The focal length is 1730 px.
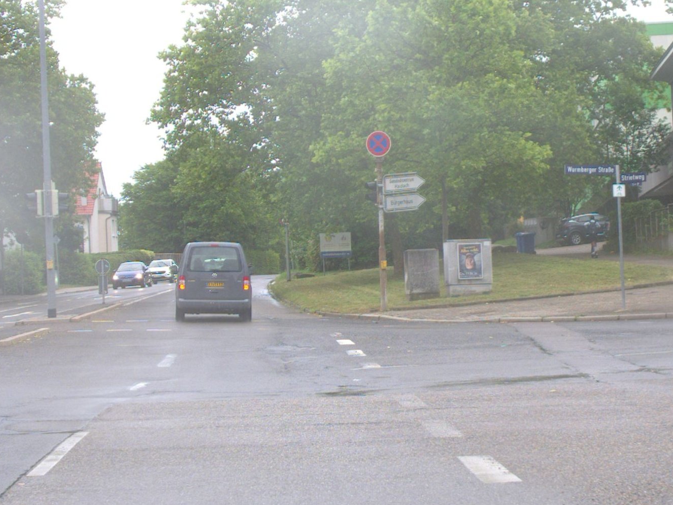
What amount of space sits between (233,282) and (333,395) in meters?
19.2

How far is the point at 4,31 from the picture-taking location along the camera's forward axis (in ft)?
238

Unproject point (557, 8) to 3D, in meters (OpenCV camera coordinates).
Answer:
(9.59, -10.56, 75.62)

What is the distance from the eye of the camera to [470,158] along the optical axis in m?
48.7

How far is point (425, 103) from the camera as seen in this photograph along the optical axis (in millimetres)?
48945

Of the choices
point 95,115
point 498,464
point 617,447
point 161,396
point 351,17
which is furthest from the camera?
point 95,115

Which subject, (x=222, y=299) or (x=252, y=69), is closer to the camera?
(x=222, y=299)

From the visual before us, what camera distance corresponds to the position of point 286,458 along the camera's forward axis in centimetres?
1334

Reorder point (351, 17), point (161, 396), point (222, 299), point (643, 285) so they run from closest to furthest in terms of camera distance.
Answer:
point (161, 396) → point (222, 299) → point (643, 285) → point (351, 17)

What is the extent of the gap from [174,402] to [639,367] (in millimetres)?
6723

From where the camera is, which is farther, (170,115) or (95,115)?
(95,115)

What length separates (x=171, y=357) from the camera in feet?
90.5

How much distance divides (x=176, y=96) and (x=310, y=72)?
243 inches

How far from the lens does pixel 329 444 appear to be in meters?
14.5

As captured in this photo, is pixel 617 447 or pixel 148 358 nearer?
pixel 617 447

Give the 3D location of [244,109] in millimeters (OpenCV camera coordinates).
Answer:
(-3270, -5029, 61575)

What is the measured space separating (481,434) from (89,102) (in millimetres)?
60040

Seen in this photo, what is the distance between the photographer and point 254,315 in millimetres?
39301

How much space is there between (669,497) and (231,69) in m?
50.1

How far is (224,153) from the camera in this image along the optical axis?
216 feet

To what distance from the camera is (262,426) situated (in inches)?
629

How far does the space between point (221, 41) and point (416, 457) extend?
46938 millimetres

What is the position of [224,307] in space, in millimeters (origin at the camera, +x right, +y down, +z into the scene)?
(-2507, 1216, 38511)
